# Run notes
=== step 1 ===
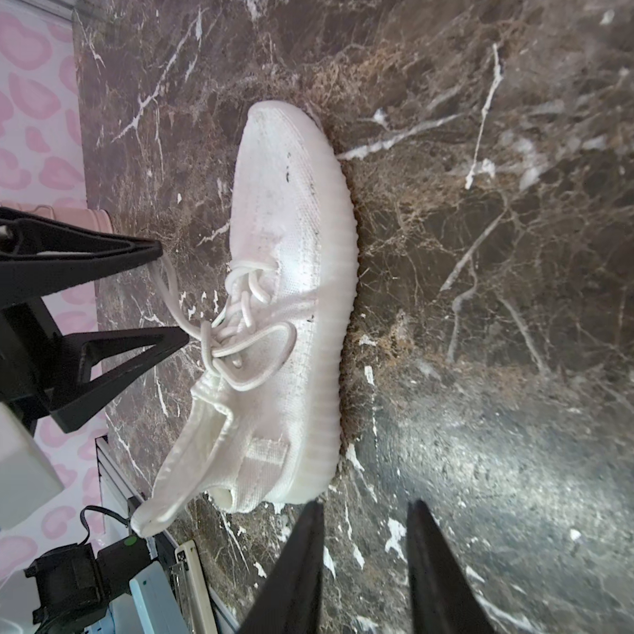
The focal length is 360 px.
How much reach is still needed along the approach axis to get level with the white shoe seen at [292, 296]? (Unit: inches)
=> 5.1 inches.
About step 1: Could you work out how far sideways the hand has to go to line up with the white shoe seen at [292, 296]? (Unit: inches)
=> Left 1.6 inches.
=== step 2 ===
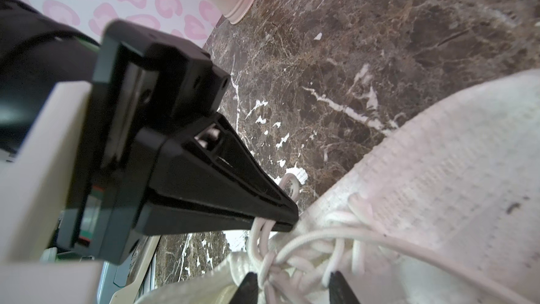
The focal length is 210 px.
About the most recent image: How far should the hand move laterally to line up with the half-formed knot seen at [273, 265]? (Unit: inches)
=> Left 0.4 inches.
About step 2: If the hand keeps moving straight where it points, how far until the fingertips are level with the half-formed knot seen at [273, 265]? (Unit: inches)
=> 0.4 inches.
